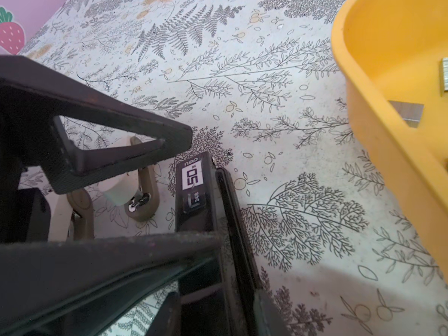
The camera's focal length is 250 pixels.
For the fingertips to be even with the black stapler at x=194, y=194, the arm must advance 5.4 cm.
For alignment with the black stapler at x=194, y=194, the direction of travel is left.
